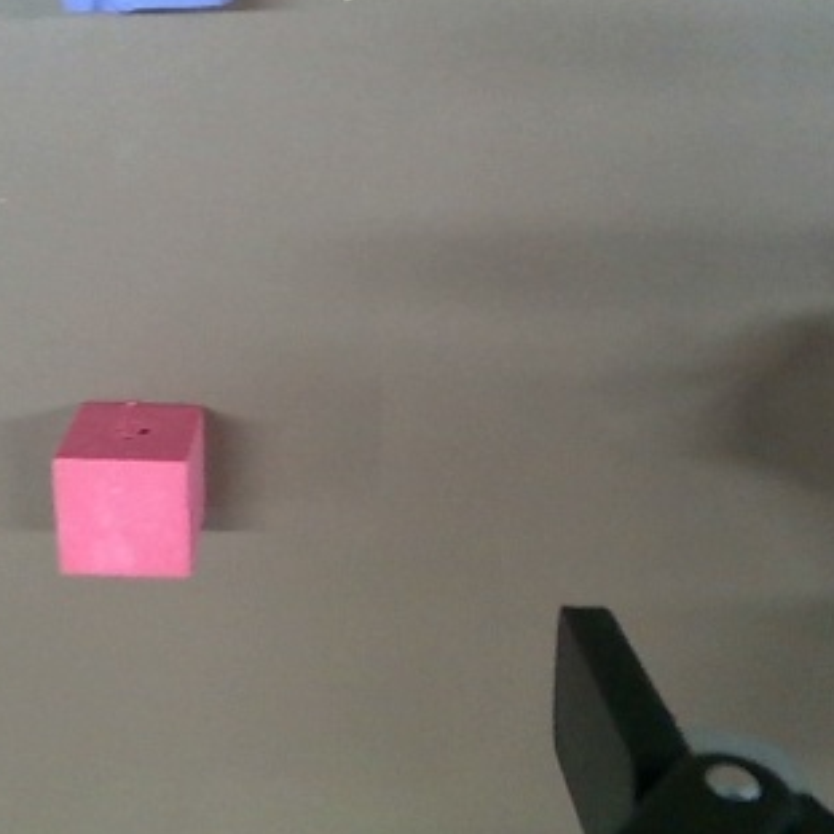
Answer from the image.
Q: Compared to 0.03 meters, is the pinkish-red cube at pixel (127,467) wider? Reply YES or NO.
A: YES
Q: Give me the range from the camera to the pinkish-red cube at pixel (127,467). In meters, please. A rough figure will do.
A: 0.46
